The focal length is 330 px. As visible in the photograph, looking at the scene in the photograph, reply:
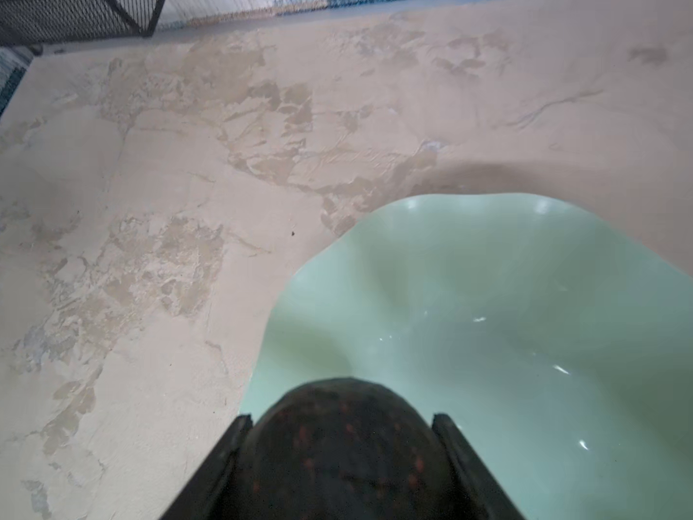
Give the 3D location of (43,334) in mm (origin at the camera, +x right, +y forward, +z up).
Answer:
(-285, 304, -65)

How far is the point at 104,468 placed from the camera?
0.249 m

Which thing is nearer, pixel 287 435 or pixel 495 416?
pixel 287 435

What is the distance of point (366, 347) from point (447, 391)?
0.054 m

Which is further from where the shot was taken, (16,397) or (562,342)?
(16,397)

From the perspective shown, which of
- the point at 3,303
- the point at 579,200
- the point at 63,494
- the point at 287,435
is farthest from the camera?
the point at 3,303

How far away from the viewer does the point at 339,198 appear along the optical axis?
10.45 inches

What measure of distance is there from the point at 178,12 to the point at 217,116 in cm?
18.8

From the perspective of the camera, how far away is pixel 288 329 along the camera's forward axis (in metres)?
0.194

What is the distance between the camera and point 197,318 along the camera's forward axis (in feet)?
0.875

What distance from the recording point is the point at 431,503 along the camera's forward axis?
0.064 meters

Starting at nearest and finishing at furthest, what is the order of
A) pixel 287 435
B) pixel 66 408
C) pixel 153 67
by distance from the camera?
pixel 287 435, pixel 66 408, pixel 153 67

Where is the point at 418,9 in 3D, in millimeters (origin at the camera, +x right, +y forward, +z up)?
(68, 304, 220)

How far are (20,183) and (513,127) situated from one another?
0.535 meters

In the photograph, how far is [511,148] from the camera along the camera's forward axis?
242 millimetres

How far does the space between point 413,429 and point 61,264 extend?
39.6 centimetres

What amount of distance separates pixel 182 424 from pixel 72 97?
1.384 feet

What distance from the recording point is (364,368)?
21.3 centimetres

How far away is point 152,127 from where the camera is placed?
1.155ft

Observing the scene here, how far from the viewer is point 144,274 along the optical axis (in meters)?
0.294

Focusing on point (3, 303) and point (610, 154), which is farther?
point (3, 303)

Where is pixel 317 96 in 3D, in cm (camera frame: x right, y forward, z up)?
(-2.7, 30.4, 14.3)

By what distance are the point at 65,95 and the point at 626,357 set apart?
2.006 ft
